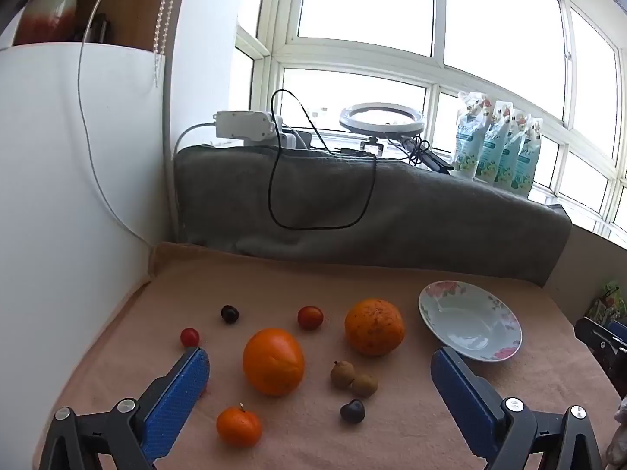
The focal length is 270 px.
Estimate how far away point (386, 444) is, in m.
0.212
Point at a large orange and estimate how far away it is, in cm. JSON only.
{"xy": [273, 358], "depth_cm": 24.0}
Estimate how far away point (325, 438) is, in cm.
21.7
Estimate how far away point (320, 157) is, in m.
0.371
